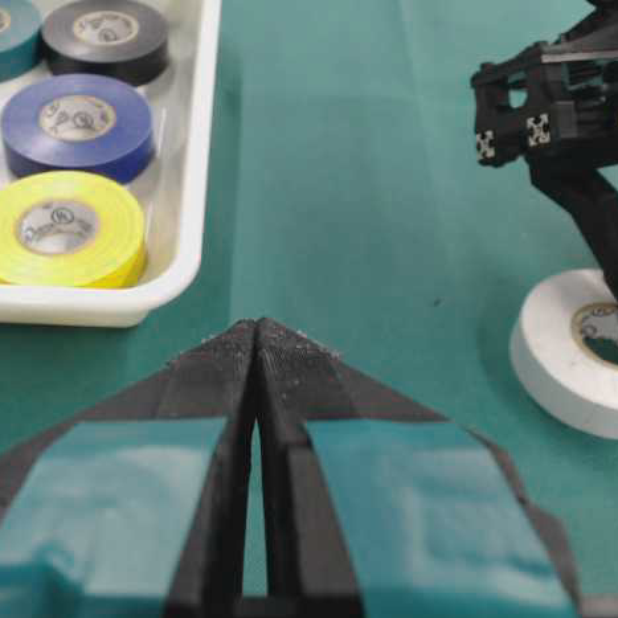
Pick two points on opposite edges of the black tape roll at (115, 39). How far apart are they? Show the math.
Real size ≈ 6.7 cm
Edge pixels: (44, 43), (167, 43)
Size in the image = 167 − 44 = 123 px
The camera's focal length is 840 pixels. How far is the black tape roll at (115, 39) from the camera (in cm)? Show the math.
Distance from the camera = focal length × real size / size in the image = 840 × 6.7 / 123 = 45.8 cm
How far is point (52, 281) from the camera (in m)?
0.340
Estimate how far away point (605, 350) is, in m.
0.355
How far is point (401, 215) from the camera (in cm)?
41.4
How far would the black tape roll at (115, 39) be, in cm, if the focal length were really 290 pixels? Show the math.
Distance from the camera = focal length × real size / size in the image = 290 × 6.7 / 123 = 15.8 cm
